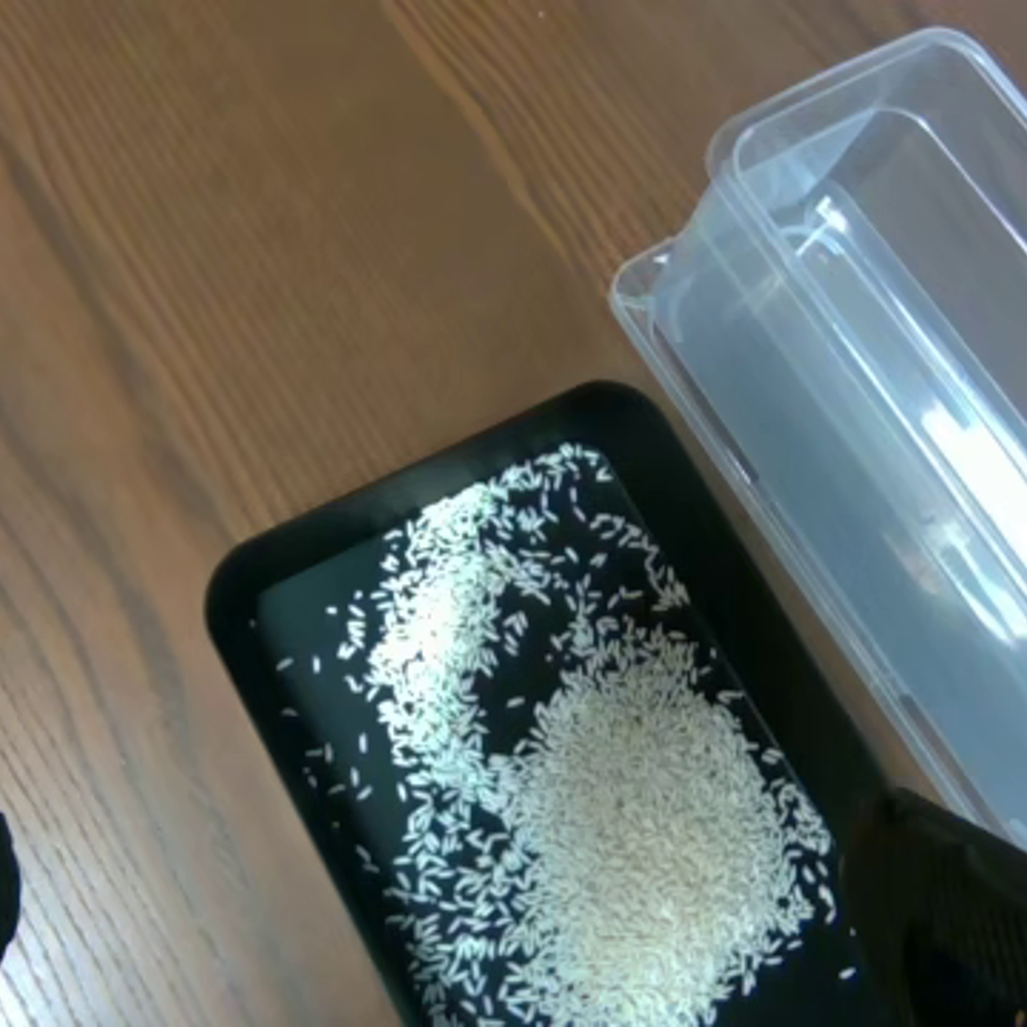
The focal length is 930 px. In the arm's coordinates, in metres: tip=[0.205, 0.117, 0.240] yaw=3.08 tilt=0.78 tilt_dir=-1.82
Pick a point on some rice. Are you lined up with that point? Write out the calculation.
Rice: pixel (646, 817)
Where the gripper would land if it went straight down: (292, 818)
Offset right in the picture ≈ 0.131 m
Offset up in the picture ≈ 0.001 m
Picture right, in the arm's axes = (cos(yaw), sin(yaw)) = (cos(3.08), sin(3.08)) = (-0.998, 0.062)
Picture up, in the arm's axes = (-sin(yaw), cos(yaw)) = (-0.062, -0.998)
Move = offset right * picture right + offset up * picture up = 0.131 * (-0.998, 0.062) + 0.001 * (-0.062, -0.998) = (-0.131, 0.007) m
New position = tip + move = (0.205, 0.117) + (-0.131, 0.007) = (0.074, 0.124) m
Length of the move = sqrt((-0.131)^2 + 0.007^2) = 0.131 m
Lined up (within 0.02 m)? 0.131 >= 0.02, so no
